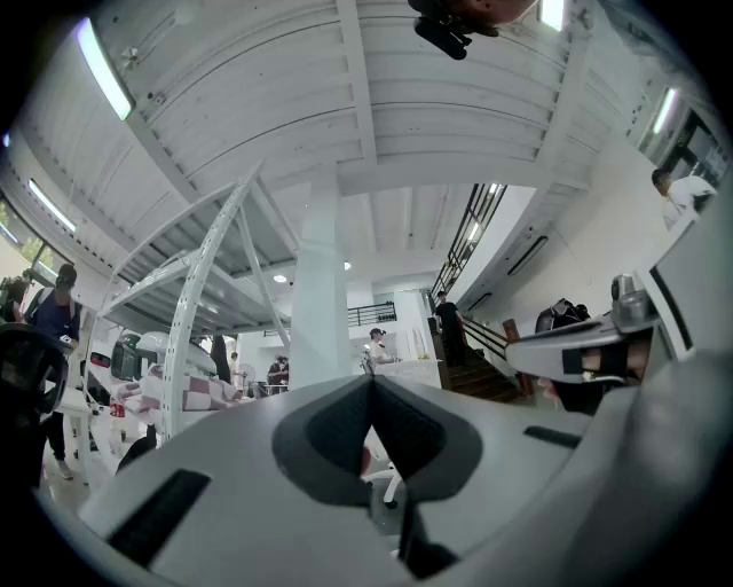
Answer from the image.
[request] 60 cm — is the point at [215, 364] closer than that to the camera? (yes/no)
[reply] No
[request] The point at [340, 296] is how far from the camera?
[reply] Roughly 85.4 cm from the viewpoint.
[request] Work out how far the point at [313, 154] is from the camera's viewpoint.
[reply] Roughly 128.2 cm from the viewpoint.
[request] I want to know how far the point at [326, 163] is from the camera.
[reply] That's 138.7 cm.
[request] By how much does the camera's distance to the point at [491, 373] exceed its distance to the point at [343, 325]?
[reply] The point at [491, 373] is farther by 194.2 cm.
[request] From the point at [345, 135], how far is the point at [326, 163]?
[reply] Somewhere around 31.1 cm.
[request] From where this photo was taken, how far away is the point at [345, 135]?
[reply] Close to 117.8 cm.
